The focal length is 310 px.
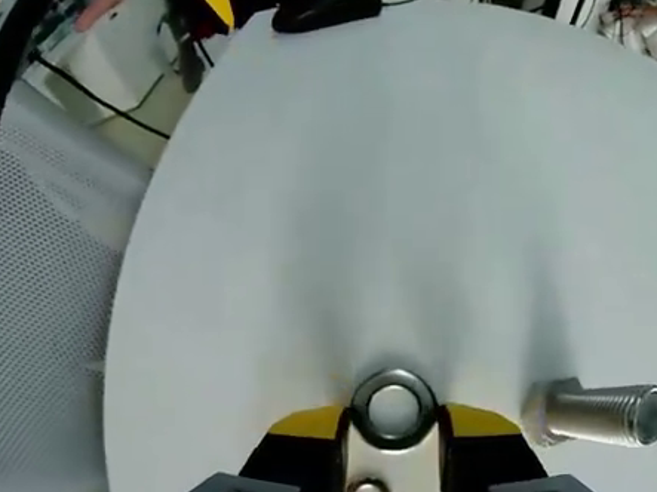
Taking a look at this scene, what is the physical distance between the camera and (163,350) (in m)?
0.142

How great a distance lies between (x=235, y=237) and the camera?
16.1 cm

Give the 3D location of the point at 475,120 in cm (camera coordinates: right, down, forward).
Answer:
(8.8, -8.0, 16.9)

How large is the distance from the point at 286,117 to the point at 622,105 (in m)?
0.282

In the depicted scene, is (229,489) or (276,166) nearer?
(229,489)

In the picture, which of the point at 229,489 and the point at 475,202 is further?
the point at 475,202

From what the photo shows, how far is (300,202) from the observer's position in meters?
0.163

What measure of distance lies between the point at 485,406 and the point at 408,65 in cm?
22.5

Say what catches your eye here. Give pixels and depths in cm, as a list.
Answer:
- large steel washer [395, 411]: 11.2 cm
- upright bolt [596, 414]: 5.8 cm

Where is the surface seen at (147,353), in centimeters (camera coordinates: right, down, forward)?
(-10.0, 5.5, 14.3)

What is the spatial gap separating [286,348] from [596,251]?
16.4 centimetres

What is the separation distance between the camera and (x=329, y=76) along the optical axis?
20.9 cm

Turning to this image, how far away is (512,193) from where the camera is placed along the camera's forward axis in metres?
0.144

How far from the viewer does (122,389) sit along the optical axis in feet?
0.451

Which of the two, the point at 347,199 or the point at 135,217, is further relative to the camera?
the point at 135,217

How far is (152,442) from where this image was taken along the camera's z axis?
12.2cm

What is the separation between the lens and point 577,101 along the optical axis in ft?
0.554

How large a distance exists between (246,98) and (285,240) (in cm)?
13.1
